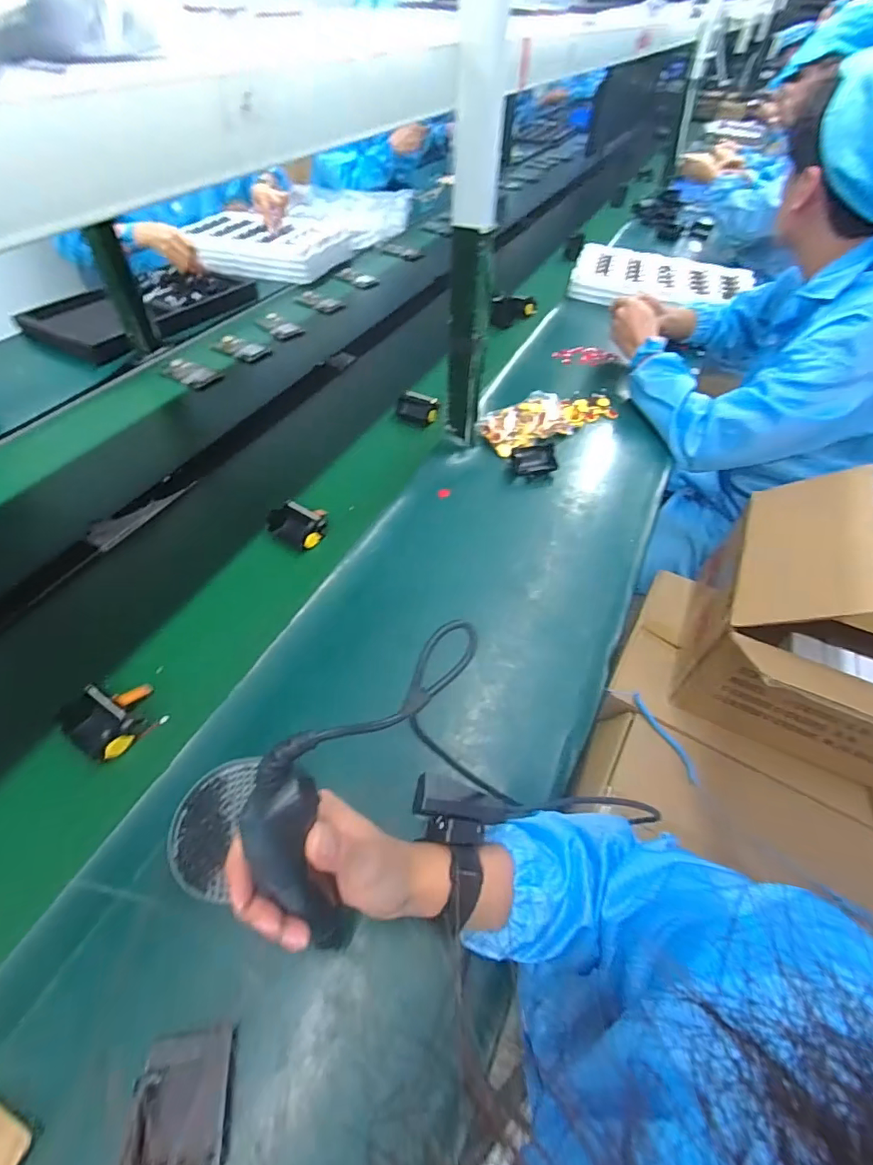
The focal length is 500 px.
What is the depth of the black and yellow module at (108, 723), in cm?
50.7
